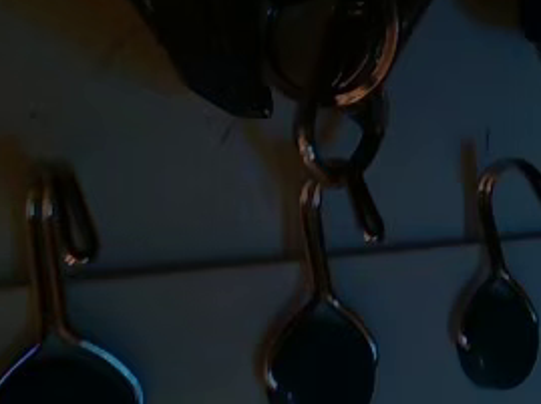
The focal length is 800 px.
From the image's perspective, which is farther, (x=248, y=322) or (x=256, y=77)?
(x=248, y=322)

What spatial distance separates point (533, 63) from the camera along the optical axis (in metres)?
0.162

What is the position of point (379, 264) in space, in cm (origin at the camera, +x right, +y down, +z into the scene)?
(1.9, 1.1, 13.7)

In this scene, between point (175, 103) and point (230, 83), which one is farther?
point (175, 103)

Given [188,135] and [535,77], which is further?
[535,77]

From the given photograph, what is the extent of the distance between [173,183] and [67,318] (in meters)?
0.025

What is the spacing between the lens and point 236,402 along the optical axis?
0.122 metres

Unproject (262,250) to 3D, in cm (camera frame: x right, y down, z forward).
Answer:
(-0.1, 0.8, 12.7)

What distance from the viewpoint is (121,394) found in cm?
10.9

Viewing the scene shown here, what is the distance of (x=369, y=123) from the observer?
0.409 ft

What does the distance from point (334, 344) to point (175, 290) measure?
2.8cm

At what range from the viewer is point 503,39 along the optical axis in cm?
15.7

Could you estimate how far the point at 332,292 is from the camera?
0.130 meters

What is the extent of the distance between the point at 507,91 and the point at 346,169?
51 mm

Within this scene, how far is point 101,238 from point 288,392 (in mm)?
37

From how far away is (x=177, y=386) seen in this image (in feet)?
0.385

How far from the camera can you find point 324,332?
127 millimetres
